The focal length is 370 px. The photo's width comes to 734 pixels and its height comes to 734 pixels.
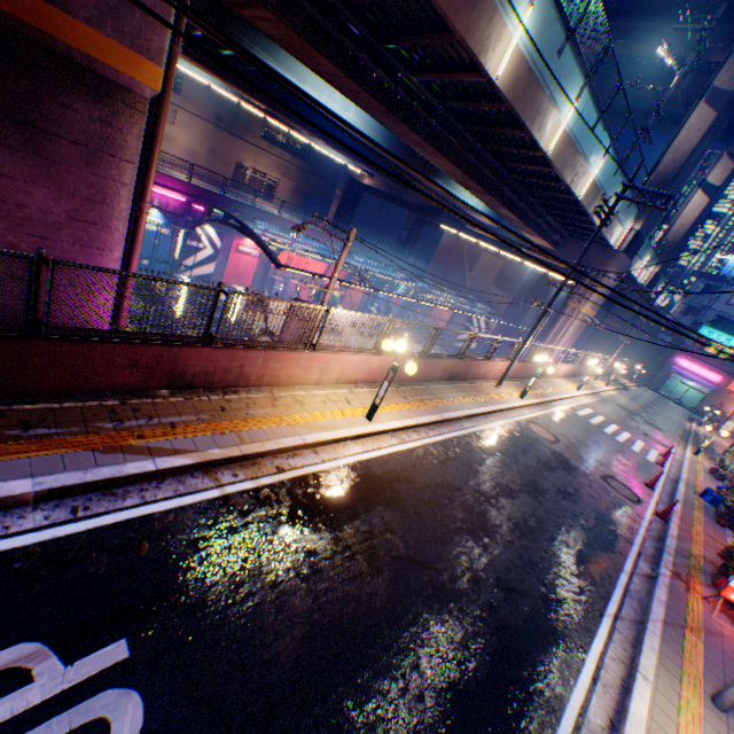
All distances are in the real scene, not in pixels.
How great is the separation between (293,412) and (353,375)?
280 centimetres

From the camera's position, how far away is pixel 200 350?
708 cm

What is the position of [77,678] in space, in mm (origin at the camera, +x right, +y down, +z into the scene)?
(-2682, 2883, 3398)

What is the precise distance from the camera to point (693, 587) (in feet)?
29.3

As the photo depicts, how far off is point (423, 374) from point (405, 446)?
14.3 feet

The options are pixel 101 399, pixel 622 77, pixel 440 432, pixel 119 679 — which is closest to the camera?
pixel 119 679

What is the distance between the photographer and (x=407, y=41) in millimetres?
10766

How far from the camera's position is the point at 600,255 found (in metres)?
26.0

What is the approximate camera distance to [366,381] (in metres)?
11.3

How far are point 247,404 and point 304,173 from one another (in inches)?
2080

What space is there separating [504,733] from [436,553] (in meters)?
2.47

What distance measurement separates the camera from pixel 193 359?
7.10 m

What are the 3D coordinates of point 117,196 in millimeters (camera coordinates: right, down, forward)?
(-4317, -2948, 6352)

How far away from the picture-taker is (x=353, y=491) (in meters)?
7.20

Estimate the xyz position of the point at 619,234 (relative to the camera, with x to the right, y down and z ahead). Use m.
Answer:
(17.29, -9.06, 25.09)

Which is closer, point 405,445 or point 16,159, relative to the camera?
point 16,159

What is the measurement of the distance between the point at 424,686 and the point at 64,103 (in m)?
9.42

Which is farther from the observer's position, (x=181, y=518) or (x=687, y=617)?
(x=687, y=617)

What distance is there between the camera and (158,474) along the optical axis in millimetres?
5555

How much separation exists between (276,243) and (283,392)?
47.7 feet

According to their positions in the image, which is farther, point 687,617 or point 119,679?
point 687,617

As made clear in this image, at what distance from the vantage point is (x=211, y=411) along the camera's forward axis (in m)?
7.17

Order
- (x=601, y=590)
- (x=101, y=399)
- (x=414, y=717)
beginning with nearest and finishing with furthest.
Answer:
(x=414, y=717)
(x=101, y=399)
(x=601, y=590)
